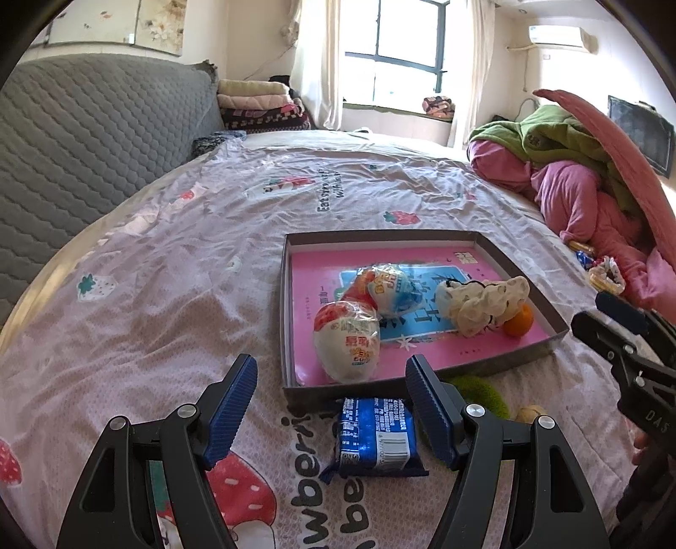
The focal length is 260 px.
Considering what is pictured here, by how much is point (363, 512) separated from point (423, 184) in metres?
0.68

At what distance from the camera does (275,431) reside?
0.521 ft

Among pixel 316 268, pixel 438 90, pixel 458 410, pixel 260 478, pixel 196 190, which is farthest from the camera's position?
pixel 438 90

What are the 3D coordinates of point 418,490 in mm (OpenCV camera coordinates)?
(57, 135, 131)

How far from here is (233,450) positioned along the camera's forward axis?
0.14 m

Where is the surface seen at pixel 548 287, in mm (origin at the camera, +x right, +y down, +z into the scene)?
(333, -4, 304)

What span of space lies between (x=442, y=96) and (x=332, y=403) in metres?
3.22

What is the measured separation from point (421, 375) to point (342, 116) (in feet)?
9.44

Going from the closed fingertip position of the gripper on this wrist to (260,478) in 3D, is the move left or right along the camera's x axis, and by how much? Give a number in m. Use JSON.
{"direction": "left", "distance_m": 0.046}

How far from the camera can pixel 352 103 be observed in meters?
2.27

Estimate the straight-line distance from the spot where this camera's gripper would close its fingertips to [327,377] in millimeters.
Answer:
80

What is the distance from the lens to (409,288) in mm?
229

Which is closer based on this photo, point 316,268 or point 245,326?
point 245,326

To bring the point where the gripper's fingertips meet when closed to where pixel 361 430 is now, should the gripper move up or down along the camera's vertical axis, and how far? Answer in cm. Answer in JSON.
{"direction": "down", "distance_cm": 5.3}

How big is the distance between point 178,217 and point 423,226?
1.484ft

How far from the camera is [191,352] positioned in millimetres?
215

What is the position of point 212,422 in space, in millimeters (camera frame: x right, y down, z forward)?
(-38, 41, 68)

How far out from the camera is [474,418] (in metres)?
0.07

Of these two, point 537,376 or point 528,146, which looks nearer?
point 537,376

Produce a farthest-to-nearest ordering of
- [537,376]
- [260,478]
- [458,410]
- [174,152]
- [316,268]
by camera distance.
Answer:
[174,152], [316,268], [537,376], [260,478], [458,410]

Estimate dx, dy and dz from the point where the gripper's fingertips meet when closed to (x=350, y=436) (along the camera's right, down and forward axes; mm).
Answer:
(10, 55, 12)

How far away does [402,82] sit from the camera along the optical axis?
8.143 ft

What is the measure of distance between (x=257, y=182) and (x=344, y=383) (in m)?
0.52

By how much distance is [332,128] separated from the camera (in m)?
2.19

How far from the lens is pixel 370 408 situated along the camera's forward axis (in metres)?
0.16

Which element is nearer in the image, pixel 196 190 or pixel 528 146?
pixel 196 190

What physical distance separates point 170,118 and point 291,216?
0.93 metres
